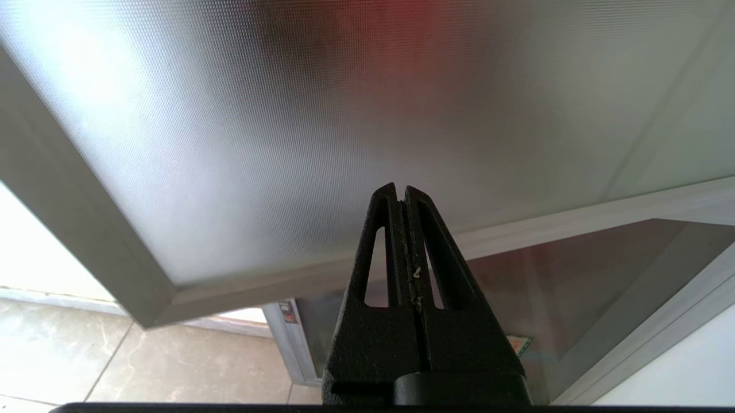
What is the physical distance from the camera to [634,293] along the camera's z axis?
0.497m

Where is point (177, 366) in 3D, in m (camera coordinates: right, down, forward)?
(-0.593, 0.498, 1.145)

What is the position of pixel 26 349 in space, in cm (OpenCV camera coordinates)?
(-112.0, 47.2, 120.8)

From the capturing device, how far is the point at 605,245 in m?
0.442

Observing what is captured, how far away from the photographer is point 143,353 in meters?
1.174

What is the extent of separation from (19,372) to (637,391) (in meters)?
1.672

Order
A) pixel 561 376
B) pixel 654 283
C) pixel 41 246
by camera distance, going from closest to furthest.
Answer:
pixel 654 283, pixel 561 376, pixel 41 246

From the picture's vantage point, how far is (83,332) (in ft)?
4.062

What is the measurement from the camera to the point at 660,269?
45.4cm

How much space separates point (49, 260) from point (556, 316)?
1377 mm

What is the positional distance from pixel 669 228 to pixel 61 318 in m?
1.686

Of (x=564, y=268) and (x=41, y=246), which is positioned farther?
(x=41, y=246)

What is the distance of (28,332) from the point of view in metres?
1.246

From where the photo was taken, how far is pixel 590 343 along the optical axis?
0.618 metres

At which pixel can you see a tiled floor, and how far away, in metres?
(52, 344), 1.216 metres

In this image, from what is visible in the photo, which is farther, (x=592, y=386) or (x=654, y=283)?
(x=592, y=386)

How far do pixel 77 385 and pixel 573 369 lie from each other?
4.493ft

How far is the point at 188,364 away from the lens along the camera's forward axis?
1146 millimetres
